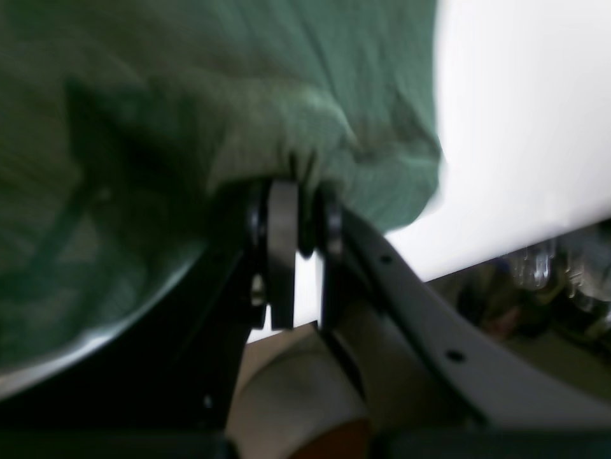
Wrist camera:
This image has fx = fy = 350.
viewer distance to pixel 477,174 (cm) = 31.0
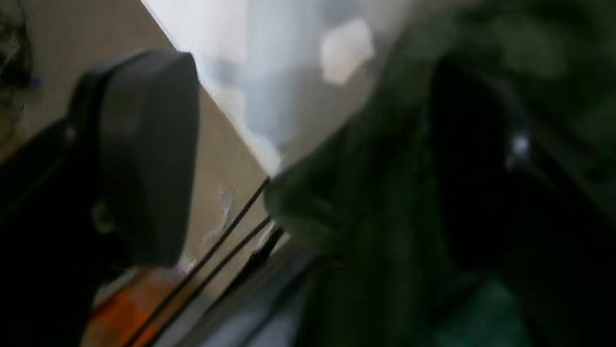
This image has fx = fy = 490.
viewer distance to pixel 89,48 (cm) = 138.9
